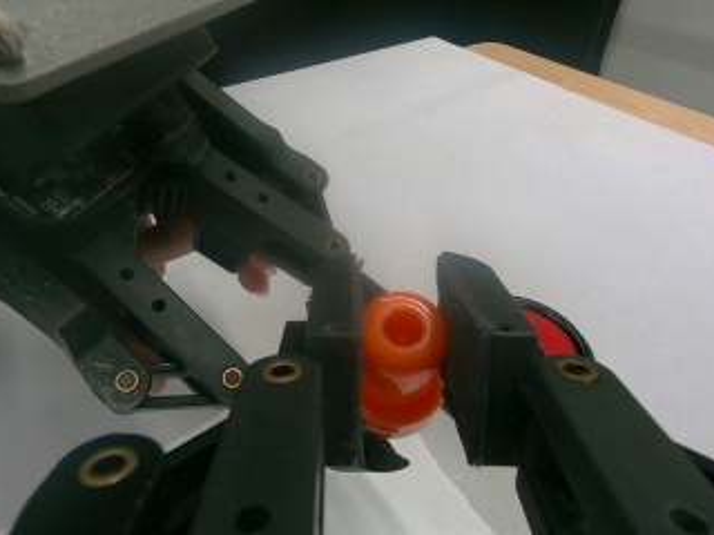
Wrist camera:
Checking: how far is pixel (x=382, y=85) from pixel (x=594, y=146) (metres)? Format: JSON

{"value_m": 0.199}

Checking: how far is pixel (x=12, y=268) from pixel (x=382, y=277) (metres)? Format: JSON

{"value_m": 0.188}

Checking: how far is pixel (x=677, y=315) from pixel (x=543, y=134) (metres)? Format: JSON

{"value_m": 0.193}

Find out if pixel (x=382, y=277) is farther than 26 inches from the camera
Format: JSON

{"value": false}

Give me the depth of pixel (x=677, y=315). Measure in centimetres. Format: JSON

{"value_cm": 23.7}

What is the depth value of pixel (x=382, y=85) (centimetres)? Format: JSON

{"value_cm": 45.9}

